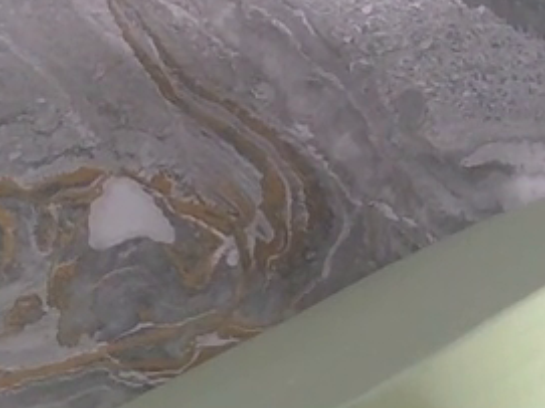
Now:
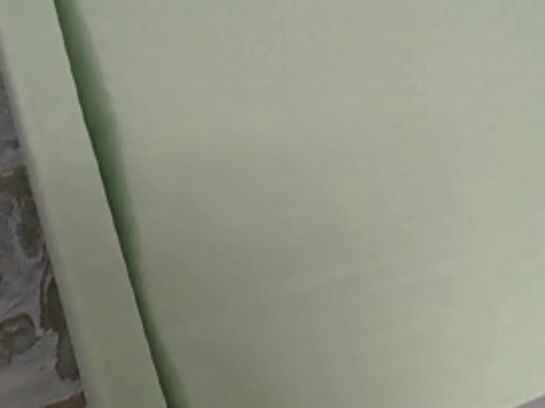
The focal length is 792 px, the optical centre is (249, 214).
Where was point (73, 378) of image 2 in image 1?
[69, 345]
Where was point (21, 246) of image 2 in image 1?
[36, 242]
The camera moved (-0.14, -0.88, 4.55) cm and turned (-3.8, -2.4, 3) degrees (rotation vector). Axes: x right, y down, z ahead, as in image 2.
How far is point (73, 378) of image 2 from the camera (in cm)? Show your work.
In image 1: (69, 345)
Lens distortion: small
With the camera's turn undone = (69, 345) rotated by (3.8, 2.4, -3) degrees = (111, 299)
Shift in y = 299 - 378 = -79 px
Pixels from centre = 299 - 214 = 85 px
Depth = (focal length × move down - pixels from centre × move ahead) / shift = (792 × (-0.88) - 85 × 4.55) / (-79) = (-696.96 - 386.75) / (-79) = -1083.71 / (-79) = 13.7 cm
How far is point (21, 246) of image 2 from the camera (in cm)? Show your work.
In image 1: (36, 242)
Lens distortion: small
With the camera's turn undone = (36, 242) rotated by (3.8, 2.4, -3) degrees = (72, 200)
Shift in x = 72 - 21 = 51 px
Pixels from centre = 72 - 249 = -177 px
Depth = (focal length × move right - pixels from centre × move ahead) / shift = (792 × (-0.14) - (-177) × 4.55) / 51 = (-110.88 - (-805.35)) / 51 = 694.47 / 51 = 13.6 cm
